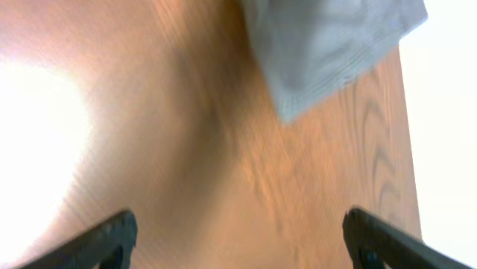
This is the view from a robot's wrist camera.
To be level with the grey shorts at [327, 45], the gripper must still advance two hundred forty-seven millimetres.
To center the grey shorts at [327, 45] on the tool axis, the gripper moves one hundred eight millimetres right and forty millimetres up.
